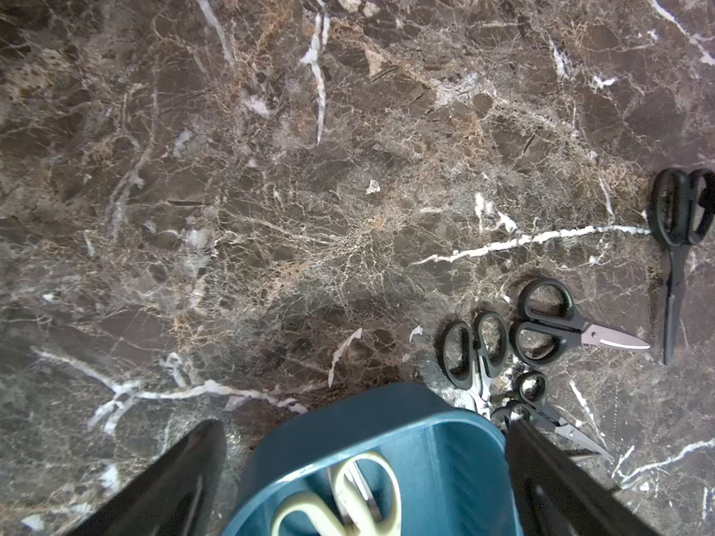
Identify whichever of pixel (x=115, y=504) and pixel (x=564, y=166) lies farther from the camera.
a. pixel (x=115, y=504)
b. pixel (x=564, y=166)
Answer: b
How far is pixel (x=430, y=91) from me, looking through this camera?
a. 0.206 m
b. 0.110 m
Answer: a
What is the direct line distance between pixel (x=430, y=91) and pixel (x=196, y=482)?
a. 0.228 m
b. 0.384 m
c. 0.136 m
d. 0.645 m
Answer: a
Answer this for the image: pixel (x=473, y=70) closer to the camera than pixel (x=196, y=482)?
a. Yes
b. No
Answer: b
